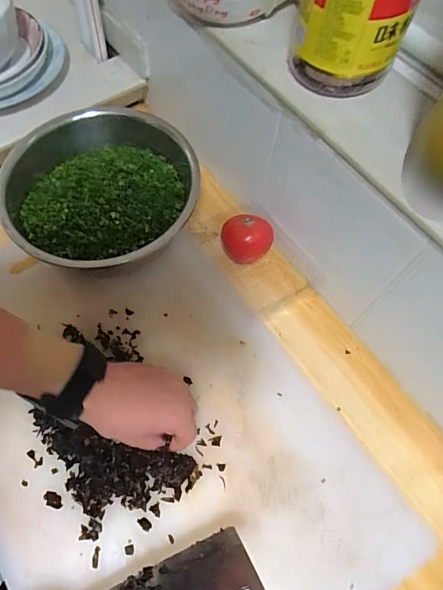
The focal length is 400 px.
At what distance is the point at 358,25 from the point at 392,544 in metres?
0.48

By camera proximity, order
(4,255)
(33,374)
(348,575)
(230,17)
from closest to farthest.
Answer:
(33,374) → (348,575) → (230,17) → (4,255)

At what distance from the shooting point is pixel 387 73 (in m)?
0.42

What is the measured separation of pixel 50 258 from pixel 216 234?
0.24m

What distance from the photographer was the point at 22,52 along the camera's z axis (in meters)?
0.63

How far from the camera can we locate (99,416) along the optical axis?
0.32 metres

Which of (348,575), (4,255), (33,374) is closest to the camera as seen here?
(33,374)

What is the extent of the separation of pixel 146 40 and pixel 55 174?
0.26 metres

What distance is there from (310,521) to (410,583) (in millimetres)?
109

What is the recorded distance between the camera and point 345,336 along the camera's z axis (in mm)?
530

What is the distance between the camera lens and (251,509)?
410 millimetres

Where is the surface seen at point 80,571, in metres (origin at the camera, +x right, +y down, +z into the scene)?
(-0.143, 0.284, 0.365)

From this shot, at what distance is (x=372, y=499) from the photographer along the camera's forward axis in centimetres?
43.1

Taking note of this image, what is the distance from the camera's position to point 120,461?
40.0 centimetres

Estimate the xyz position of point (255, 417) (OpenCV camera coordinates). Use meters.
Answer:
(0.038, 0.144, 0.456)

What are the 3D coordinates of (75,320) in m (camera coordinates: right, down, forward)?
(-0.193, 0.036, 0.498)

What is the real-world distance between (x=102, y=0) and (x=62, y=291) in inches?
18.10

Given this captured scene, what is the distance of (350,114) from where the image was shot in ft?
1.37

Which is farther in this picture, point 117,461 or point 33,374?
point 117,461

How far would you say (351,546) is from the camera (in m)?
0.41

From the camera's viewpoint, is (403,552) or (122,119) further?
(122,119)

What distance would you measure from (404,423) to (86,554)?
1.267 feet

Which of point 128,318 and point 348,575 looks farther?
point 128,318
